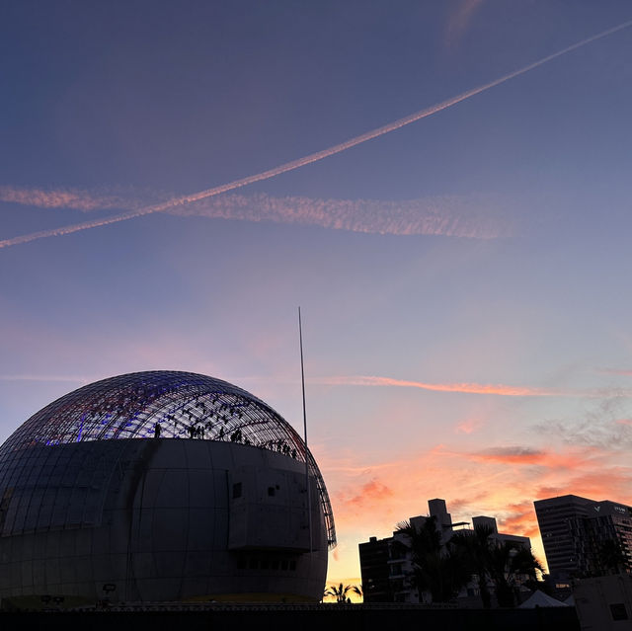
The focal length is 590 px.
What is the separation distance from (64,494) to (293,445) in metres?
21.3

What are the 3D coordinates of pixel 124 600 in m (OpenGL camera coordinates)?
(-13.57, -20.26, -42.06)

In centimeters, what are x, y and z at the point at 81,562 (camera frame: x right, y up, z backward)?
(-1705, -1794, -4306)

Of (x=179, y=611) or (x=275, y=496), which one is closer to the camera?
(x=179, y=611)

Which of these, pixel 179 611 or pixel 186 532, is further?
pixel 186 532

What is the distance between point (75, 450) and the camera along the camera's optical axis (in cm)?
4731

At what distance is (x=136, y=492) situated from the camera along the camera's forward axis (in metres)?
44.7

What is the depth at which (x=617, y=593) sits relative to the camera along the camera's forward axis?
35844 millimetres

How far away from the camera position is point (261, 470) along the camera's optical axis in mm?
46281

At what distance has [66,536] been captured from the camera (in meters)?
43.8

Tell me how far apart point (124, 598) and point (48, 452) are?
13370 millimetres

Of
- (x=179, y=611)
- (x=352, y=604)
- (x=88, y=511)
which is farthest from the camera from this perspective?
(x=88, y=511)

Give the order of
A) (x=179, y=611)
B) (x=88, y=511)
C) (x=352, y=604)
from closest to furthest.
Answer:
(x=179, y=611), (x=352, y=604), (x=88, y=511)

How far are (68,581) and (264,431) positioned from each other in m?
19.9

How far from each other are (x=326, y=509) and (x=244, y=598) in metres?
15.9

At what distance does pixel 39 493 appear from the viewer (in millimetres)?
45469

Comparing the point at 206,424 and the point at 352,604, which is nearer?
the point at 352,604

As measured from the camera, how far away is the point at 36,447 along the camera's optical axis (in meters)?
49.2

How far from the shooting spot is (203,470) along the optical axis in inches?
1849

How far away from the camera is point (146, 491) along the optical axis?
44844 mm

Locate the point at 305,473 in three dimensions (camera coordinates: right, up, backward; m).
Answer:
(-0.98, -14.96, -56.09)

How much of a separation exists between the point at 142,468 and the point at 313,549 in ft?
50.6

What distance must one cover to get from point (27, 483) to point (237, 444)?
54.5 ft
